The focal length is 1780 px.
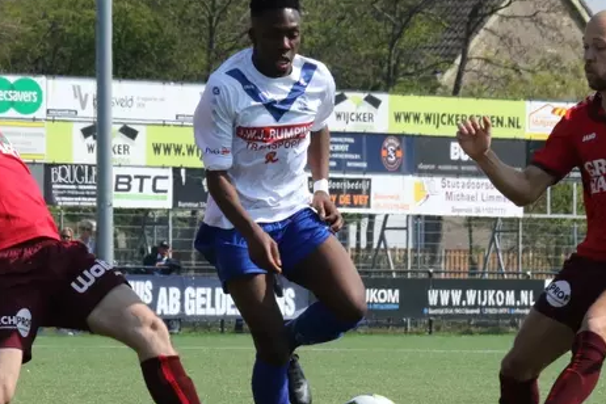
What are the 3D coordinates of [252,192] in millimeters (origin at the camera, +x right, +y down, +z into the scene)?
(-222, -43, 7814)

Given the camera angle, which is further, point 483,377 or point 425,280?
point 425,280

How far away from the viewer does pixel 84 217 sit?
3305 centimetres

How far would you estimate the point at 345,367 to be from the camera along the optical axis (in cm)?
1721

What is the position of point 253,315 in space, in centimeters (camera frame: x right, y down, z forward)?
(-22, 50, 778)

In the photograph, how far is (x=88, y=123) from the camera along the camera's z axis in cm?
3144

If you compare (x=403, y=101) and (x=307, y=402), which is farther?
(x=403, y=101)

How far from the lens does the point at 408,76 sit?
149 feet

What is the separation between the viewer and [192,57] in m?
44.7

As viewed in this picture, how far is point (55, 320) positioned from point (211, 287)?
62.2 ft

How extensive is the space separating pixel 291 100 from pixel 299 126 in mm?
130

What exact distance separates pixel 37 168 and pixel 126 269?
507 centimetres

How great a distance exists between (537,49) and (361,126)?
27144 millimetres

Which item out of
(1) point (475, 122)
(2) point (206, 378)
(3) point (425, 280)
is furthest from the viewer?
(3) point (425, 280)

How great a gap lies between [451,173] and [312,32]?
35.5ft

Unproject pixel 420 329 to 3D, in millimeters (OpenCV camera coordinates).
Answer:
(1910, 2081, 28867)

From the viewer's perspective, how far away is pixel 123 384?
553 inches

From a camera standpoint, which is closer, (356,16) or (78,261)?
(78,261)

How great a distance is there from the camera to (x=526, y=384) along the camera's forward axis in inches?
309

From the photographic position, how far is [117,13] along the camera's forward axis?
46.5 m

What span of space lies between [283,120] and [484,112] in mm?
28189

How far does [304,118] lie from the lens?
311 inches

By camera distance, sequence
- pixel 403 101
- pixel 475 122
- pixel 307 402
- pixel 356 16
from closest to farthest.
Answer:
pixel 475 122 < pixel 307 402 < pixel 403 101 < pixel 356 16
